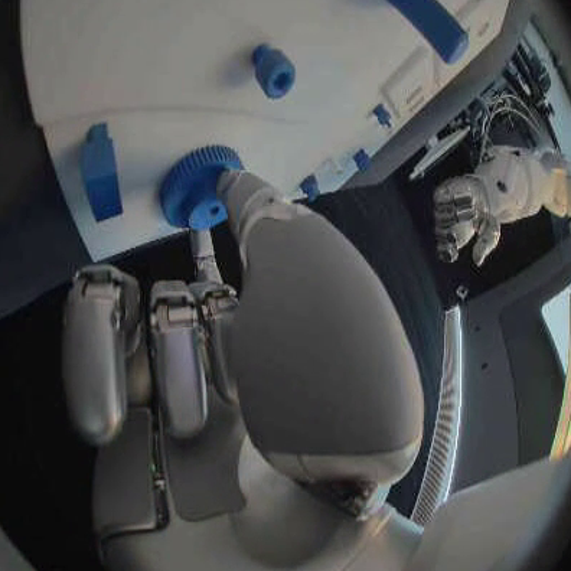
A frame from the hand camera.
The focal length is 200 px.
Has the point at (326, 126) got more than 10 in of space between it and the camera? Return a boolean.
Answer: false
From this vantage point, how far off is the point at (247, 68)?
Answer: 5.3 cm
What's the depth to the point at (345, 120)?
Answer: 14.8 cm
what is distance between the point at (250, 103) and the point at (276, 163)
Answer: 8.3 cm
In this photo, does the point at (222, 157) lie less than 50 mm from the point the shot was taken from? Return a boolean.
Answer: false
